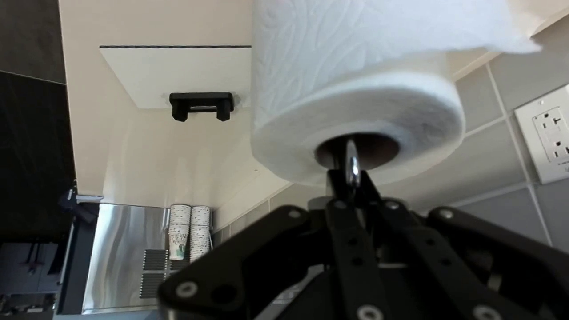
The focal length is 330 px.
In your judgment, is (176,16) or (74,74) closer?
(176,16)

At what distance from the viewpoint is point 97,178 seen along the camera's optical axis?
1180 millimetres

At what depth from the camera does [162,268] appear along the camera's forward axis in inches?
56.59

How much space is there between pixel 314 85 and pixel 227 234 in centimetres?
141.7

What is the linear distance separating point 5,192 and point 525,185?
462.3 centimetres

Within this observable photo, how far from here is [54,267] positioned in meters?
5.296

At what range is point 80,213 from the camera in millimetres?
1310

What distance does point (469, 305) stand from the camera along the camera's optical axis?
0.071 metres

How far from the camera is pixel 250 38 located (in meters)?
0.583

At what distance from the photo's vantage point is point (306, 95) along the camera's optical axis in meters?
0.122

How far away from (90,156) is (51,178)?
291.4cm

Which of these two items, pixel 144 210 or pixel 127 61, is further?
pixel 144 210

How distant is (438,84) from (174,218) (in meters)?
1.496

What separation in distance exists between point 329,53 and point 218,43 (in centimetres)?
51.5

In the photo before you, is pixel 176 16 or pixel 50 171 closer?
pixel 176 16

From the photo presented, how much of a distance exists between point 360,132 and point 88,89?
2.394ft

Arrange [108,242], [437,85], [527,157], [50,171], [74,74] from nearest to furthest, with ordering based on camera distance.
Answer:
[437,85], [527,157], [74,74], [108,242], [50,171]

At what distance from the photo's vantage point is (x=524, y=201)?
17.30 inches

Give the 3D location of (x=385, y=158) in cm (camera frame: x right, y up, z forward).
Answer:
(5.0, 0.2, 16.7)

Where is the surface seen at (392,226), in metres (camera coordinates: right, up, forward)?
(0.036, -0.022, 0.112)

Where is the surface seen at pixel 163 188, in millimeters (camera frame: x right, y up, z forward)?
(-492, -108, 1303)

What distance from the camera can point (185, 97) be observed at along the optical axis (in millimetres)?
716

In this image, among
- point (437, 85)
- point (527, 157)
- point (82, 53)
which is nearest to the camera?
point (437, 85)
